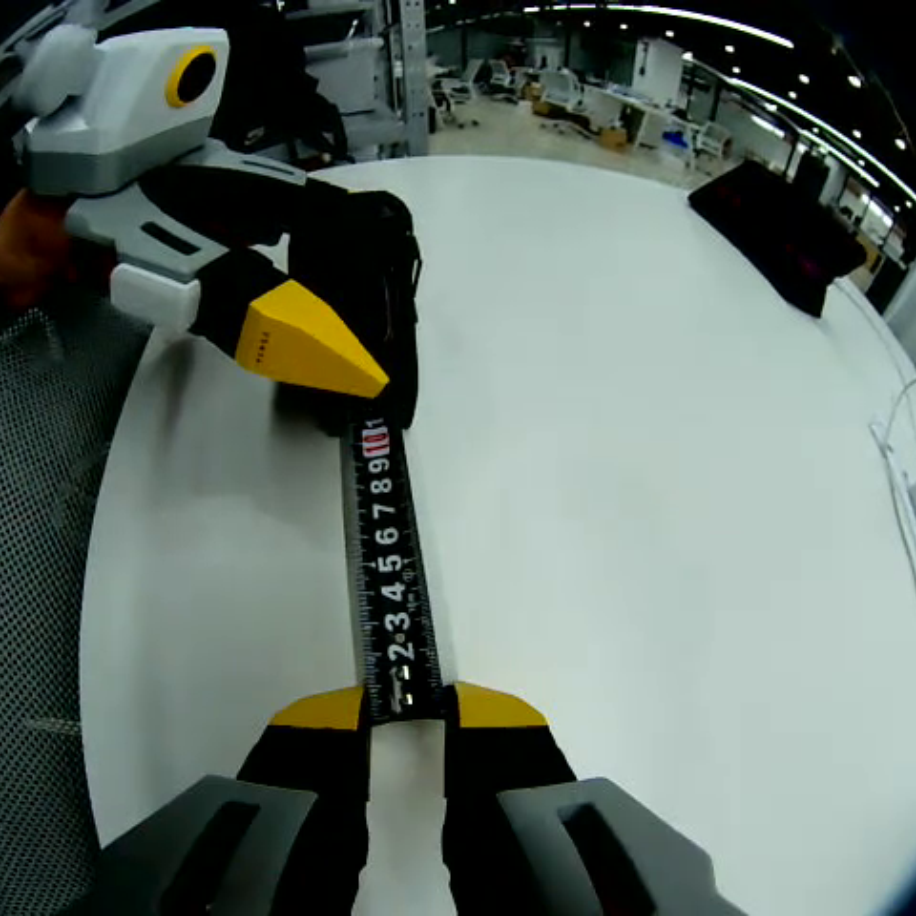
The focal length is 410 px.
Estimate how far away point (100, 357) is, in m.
0.21
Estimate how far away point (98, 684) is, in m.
0.12
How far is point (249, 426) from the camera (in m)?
0.18
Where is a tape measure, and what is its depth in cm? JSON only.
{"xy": [401, 676], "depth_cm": 10.8}
